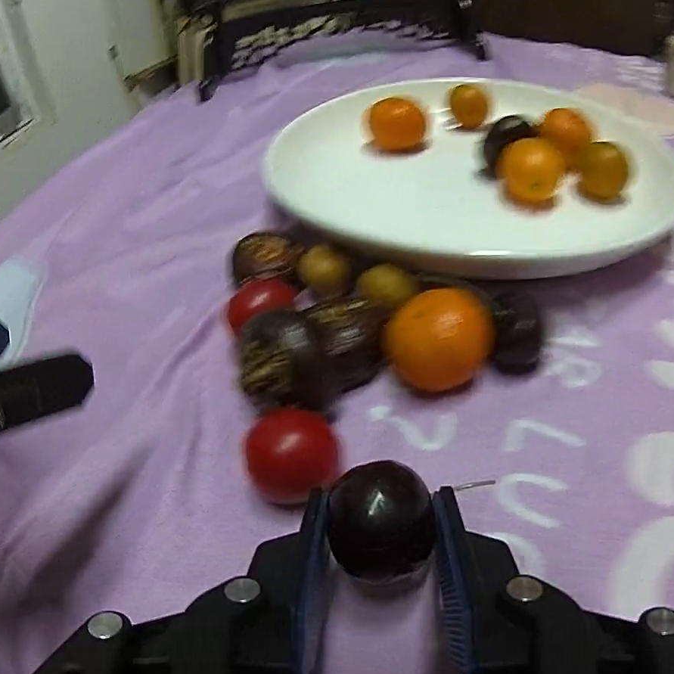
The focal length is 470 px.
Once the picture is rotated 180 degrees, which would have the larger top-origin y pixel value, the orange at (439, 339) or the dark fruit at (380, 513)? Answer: The orange.
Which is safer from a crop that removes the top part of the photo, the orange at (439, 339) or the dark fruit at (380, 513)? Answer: The dark fruit.
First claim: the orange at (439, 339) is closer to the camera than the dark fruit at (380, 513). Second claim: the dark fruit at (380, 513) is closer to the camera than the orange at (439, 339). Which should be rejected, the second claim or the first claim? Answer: The first claim.
